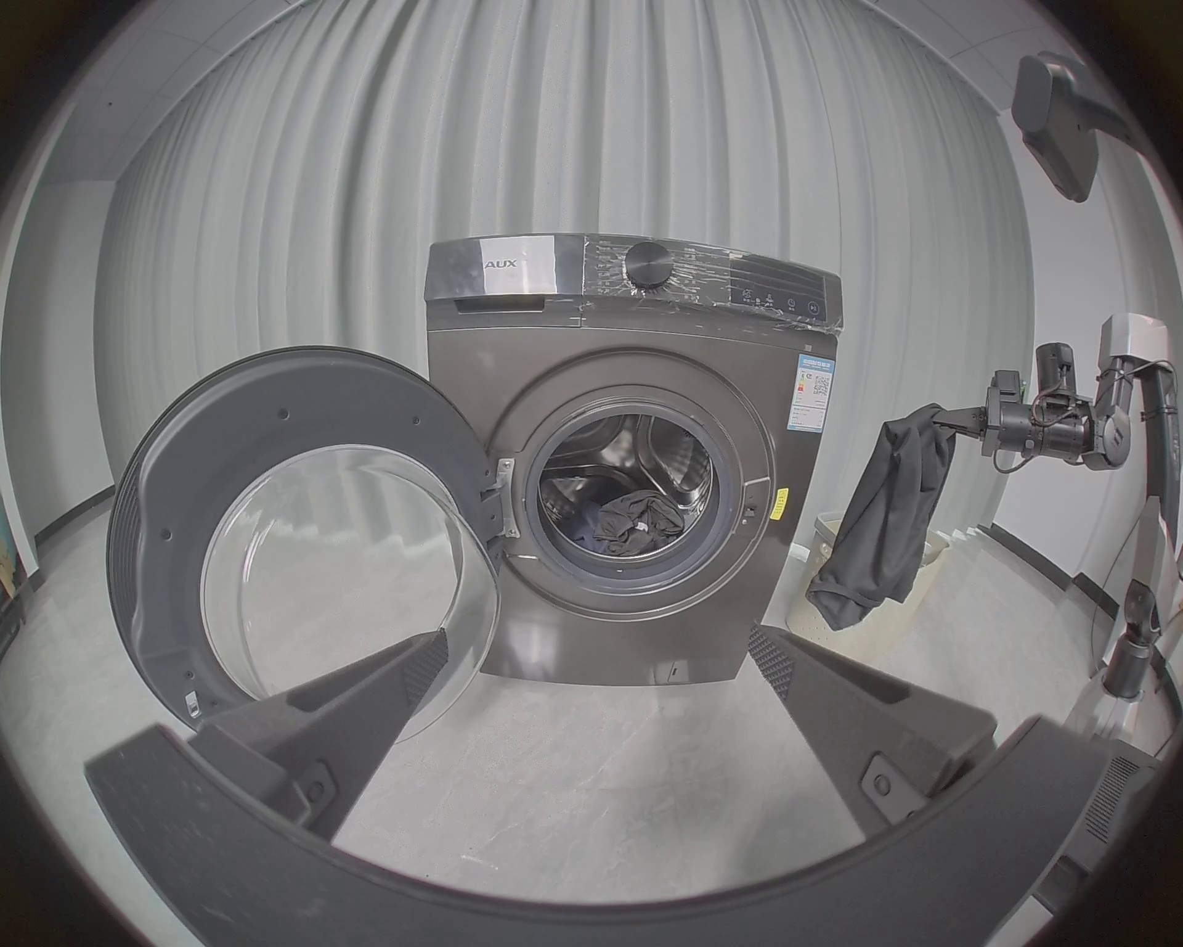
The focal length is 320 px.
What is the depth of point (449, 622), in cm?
36.4
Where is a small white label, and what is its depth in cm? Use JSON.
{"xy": [815, 373], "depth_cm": 39.6}
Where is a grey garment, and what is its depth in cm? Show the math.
Position in the image: (638, 521)
Endpoints: (594, 537), (677, 509)
Apparent size = √((677 - 594)² + (537 - 509)²) = 88 px
Real size ≈ 19.0 cm
Depth = focal length × real size / apparent size = 320 × 19.0 / 88 = 69.1 cm
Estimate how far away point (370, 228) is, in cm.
71.2
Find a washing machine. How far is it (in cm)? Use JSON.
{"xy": [359, 471], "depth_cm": 26.0}
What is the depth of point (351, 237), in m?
0.72
